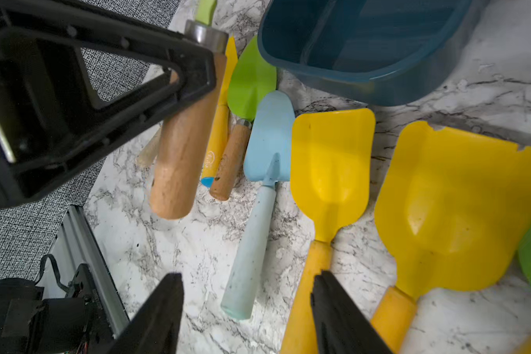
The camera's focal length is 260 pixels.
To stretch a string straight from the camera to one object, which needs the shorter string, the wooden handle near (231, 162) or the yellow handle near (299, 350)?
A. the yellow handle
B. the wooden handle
A.
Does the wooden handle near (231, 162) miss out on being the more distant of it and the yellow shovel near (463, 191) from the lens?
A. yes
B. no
B.
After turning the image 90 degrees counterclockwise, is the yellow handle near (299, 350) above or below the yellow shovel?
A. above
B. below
B.
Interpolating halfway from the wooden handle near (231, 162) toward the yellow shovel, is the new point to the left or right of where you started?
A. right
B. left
A.
